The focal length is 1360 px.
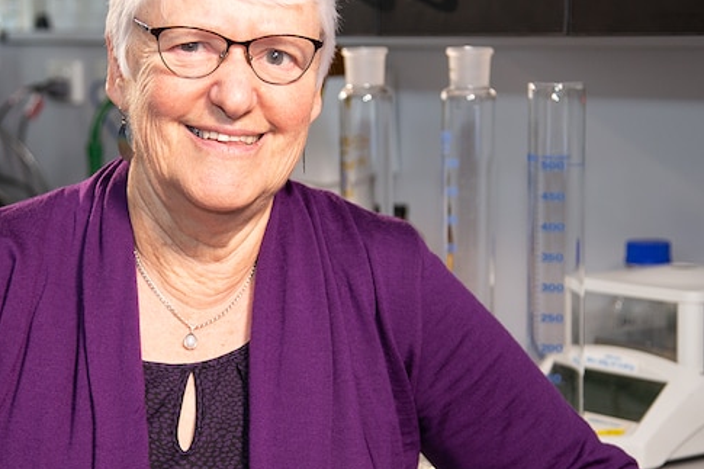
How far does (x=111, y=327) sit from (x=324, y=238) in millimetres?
259

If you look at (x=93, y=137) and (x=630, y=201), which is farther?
(x=93, y=137)

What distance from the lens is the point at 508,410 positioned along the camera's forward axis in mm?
1427

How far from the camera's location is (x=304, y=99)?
1.41 meters

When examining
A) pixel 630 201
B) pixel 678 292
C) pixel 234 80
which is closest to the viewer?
pixel 234 80

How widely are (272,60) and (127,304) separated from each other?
11.5 inches

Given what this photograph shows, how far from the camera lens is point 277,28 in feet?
4.42

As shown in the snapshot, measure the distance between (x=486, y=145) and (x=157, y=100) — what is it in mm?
596

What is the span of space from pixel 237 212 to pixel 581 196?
523mm

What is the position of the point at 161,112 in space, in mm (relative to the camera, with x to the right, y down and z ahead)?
(-192, -123, 1360)

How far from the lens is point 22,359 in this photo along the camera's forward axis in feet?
4.47

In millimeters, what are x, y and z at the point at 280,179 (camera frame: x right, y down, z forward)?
(-74, -57, 1403)

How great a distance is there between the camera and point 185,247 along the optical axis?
1.46 metres

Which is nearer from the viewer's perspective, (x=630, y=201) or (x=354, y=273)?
(x=354, y=273)

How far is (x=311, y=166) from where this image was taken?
2.10 metres

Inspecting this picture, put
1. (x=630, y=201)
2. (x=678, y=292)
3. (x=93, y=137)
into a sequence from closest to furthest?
(x=678, y=292), (x=630, y=201), (x=93, y=137)

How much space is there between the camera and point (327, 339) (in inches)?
56.2

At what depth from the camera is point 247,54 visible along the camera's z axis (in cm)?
135

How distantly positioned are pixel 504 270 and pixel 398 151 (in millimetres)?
380

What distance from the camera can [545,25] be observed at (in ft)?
5.53

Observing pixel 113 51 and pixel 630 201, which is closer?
pixel 113 51

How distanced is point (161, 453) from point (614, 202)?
97cm

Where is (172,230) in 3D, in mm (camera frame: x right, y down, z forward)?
(-193, -5, 1447)
